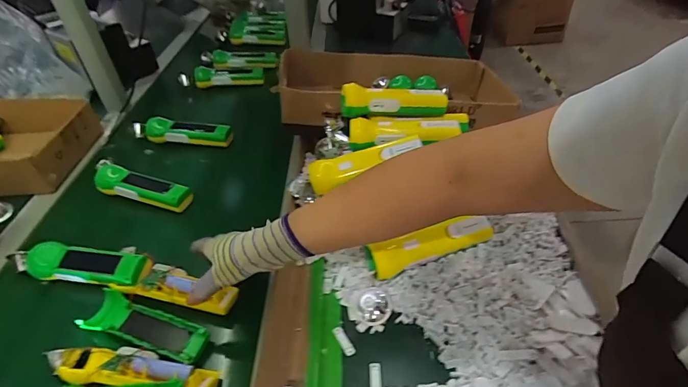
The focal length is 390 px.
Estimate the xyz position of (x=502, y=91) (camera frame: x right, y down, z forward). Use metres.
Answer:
(0.348, -0.225, 0.866)

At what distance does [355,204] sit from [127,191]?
471 millimetres

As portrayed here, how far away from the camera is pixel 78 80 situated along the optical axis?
0.994 meters

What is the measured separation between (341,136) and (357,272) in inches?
9.34

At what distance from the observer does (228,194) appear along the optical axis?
127.2 cm

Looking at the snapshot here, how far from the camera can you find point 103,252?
0.541 metres

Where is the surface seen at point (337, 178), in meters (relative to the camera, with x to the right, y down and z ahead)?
(-0.009, -0.021, 0.555)

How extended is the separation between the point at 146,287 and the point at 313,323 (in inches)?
8.97

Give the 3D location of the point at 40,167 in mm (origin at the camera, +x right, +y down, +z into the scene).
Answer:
(-530, -45, 687)

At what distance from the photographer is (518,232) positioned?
52.5cm

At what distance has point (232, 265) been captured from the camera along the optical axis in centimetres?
42.7

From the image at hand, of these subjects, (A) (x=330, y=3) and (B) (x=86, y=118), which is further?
(A) (x=330, y=3)

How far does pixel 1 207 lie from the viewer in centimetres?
59.3

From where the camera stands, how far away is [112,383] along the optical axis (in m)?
0.421

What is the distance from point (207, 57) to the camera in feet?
3.761

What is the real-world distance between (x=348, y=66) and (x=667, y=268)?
0.698 metres

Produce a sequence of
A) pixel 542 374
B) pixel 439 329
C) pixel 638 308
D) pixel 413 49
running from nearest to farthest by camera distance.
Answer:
pixel 638 308
pixel 542 374
pixel 439 329
pixel 413 49

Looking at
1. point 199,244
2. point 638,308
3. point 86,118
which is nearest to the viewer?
point 638,308

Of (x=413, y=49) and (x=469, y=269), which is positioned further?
(x=413, y=49)

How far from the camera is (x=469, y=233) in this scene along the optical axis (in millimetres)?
500

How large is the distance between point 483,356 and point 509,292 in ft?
0.276

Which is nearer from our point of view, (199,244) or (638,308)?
(638,308)

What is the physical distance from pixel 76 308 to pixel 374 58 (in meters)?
0.678
